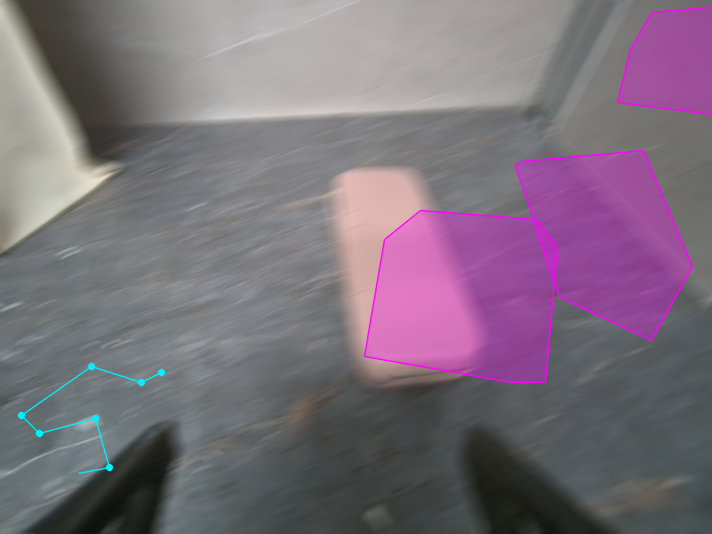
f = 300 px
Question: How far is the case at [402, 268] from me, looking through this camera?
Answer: 7.7 inches

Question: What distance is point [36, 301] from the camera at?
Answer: 7.7 inches

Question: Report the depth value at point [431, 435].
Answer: 6.4 inches

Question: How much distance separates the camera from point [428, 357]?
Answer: 6.3 inches

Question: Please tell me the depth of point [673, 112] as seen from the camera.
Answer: 12.0 inches

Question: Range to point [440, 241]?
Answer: 8.4 inches

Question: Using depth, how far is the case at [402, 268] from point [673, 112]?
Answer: 12.2 inches

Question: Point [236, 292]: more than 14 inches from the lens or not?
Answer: No

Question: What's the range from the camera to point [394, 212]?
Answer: 9.1 inches

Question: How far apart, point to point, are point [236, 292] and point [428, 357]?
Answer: 5.4 inches

